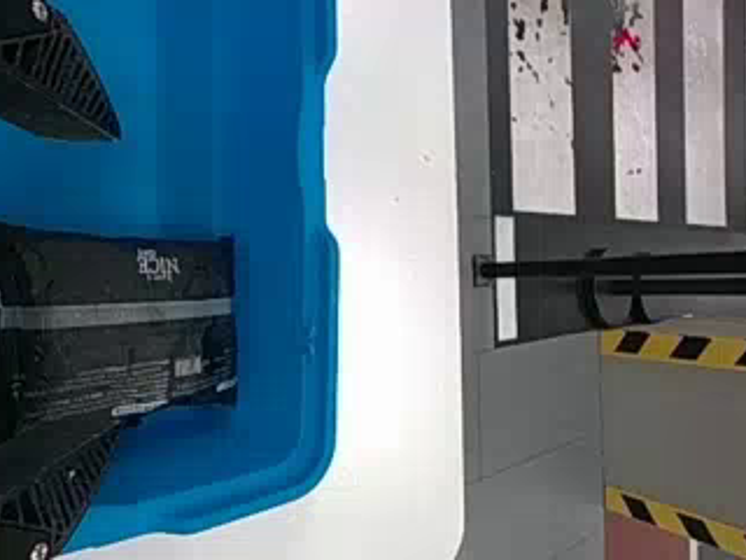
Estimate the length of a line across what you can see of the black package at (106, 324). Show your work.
Physical size ≈ 7.1 cm
Edges: (92, 237), (121, 416)
Size in pixels = √((121 - 92)² + (416 - 237)²) = 181 px
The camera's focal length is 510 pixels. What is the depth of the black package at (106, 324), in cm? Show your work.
Distance = focal length · physical size / size in pixels = 510 · 7.1 / 181 = 20.0 cm
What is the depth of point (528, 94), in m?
1.778
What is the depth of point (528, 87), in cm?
177.8
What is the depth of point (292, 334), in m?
0.241
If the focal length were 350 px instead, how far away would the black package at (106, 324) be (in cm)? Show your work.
Distance = focal length · physical size / size in pixels = 350 · 7.1 / 181 = 13.7 cm
